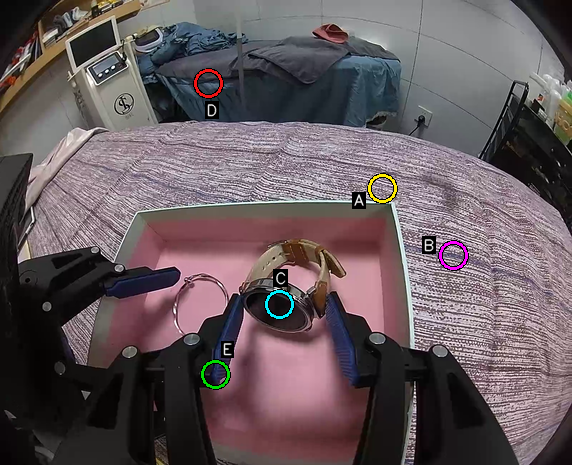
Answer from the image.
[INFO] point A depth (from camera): 19.2 cm
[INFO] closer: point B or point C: point C
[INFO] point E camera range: 6.3 cm
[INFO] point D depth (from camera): 79.5 cm
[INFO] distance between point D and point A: 102.8 cm
